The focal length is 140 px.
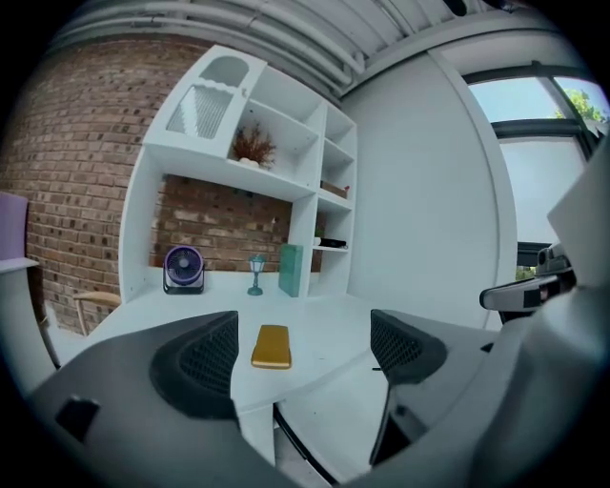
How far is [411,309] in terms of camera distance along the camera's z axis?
63.1 cm

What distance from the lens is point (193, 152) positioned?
1.165ft

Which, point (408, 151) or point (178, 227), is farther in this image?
point (408, 151)

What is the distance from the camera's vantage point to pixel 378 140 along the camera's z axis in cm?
90.2

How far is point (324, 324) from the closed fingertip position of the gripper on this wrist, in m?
0.401

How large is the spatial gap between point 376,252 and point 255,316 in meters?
0.767

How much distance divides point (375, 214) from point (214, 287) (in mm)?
1018

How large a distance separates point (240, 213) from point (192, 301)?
0.503 meters

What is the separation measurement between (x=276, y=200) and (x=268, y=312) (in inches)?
25.47

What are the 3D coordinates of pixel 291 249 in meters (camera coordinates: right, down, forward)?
(-0.073, 0.043, 0.699)

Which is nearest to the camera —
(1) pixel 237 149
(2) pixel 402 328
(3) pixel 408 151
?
(2) pixel 402 328

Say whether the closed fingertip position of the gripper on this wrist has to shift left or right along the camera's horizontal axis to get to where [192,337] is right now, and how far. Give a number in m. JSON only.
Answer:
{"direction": "left", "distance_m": 0.053}

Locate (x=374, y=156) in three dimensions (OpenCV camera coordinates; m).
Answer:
(0.509, -0.629, 0.931)

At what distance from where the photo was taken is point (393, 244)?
77.8 cm

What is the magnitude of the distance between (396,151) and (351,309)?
3.352 ft

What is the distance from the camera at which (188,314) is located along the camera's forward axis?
34.1 cm

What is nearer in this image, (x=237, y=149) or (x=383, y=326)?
(x=383, y=326)

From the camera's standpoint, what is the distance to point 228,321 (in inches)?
2.67

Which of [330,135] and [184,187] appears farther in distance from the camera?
[330,135]

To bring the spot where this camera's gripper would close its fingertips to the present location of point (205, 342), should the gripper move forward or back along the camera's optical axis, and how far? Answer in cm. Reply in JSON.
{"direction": "back", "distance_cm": 6.4}

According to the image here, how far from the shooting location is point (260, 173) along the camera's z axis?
50.8 cm

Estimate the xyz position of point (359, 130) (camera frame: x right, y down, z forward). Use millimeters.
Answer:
(478, -987, 1054)

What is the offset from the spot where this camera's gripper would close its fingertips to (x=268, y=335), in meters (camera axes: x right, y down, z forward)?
(-0.104, 0.187, 0.211)

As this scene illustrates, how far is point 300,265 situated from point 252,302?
0.889 ft

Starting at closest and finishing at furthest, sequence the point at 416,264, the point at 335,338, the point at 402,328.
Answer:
the point at 402,328, the point at 335,338, the point at 416,264

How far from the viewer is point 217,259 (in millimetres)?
686

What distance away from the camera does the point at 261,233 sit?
0.827 meters
